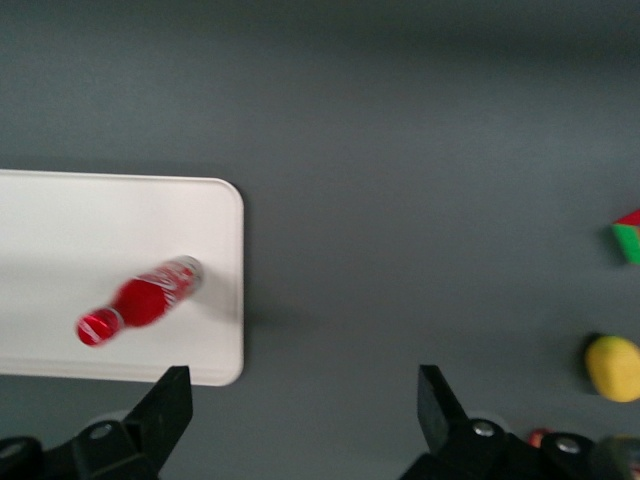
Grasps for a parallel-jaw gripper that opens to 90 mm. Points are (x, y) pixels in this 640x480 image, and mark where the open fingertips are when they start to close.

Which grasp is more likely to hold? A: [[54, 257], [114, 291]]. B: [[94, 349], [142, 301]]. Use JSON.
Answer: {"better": "B", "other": "finger_hits_object"}

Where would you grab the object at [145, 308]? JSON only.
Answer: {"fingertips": [[103, 289], [137, 337]]}

